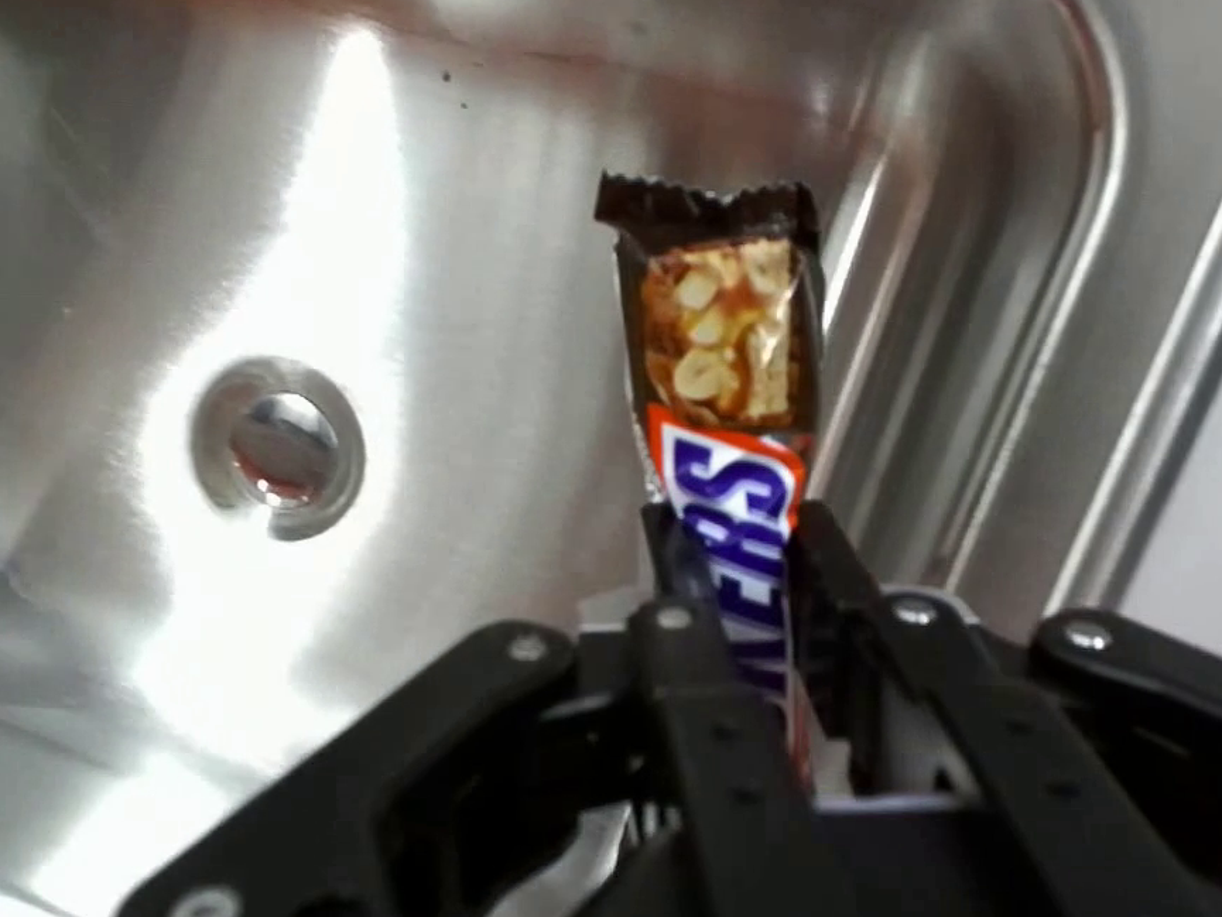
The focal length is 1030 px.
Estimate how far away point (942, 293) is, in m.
0.269
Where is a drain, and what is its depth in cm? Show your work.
Pixel: (279, 437)
Opposite edges: (202, 403), (356, 486)
Apparent span = √((356 − 202)² + (486 − 403)²) = 175 px
Physical span ≈ 6.6 cm
Depth = focal length × physical span ÷ apparent span = 1030 × 6.6 ÷ 175 = 38.8 cm
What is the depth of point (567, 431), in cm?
34.8
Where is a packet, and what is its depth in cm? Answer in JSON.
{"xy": [718, 270], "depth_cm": 14.9}
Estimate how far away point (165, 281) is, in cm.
37.6
